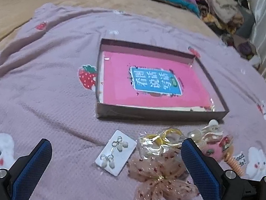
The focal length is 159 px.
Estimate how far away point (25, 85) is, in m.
0.296
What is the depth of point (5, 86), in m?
0.282
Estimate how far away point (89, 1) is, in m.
0.767
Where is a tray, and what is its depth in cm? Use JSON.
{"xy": [157, 111], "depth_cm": 26.7}
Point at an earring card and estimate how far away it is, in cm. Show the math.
Location: (116, 156)
Opposite edges: (105, 145), (127, 160)
Size in pixels = sqrt((127 - 105)^2 + (160 - 145)^2) = 27 px
Physical size ≈ 4.0 cm
Depth = focal length * physical size / size in pixels = 159 * 4.0 / 27 = 23.6 cm
